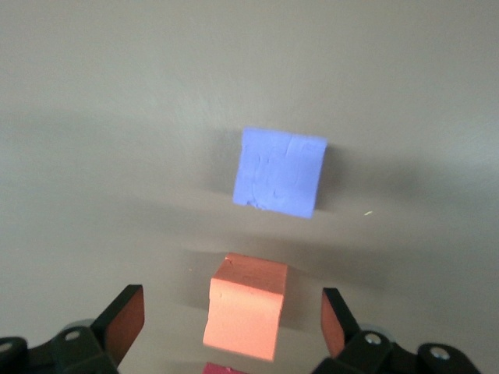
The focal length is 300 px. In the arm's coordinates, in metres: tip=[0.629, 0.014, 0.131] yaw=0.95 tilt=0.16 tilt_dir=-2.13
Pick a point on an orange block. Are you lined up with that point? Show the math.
Orange block: at (248, 284)
Where the gripper would land: (262, 240)
Gap right in the picture ≈ -0.005 m
Gap up in the picture ≈ -0.022 m
Picture right, in the arm's axes = (cos(yaw), sin(yaw)) = (cos(0.95), sin(0.95)) = (0.582, 0.813)
Picture up, in the arm's axes = (-sin(yaw), cos(yaw)) = (-0.813, 0.582)
Move = gap right × picture right + gap up × picture up = -0.005 × (0.582, 0.813) + (-0.022) × (-0.813, 0.582) = (0.015, -0.017) m
Target = tip + move = (0.629, 0.014) + (0.015, -0.017) = (0.644, -0.003) m
Length of the move = √(0.015² + (-0.017)²) = 0.023 m
Lined up (within 0.02 m)? 0.023 ≥ 0.02, so no
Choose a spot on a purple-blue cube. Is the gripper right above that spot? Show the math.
Purple-blue cube: at (277, 177)
Where the gripper would land: (262, 240)
Gap right in the picture ≈ 0.019 m
Gap up in the picture ≈ 0.066 m
Picture right, in the arm's axes = (cos(yaw), sin(yaw)) = (cos(0.95), sin(0.95)) = (0.582, 0.813)
Picture up, in the arm's axes = (-sin(yaw), cos(yaw)) = (-0.813, 0.582)
Move = gap right × picture right + gap up × picture up = 0.019 × (0.582, 0.813) + 0.066 × (-0.813, 0.582) = (-0.043, 0.054) m
Target = tip + move = (0.629, 0.014) + (-0.043, 0.054) = (0.586, 0.068) m
Length of the move = √((-0.043)² + 0.054²) = 0.069 m
Lined up (within 0.02 m)? 0.069 ≥ 0.02, so no
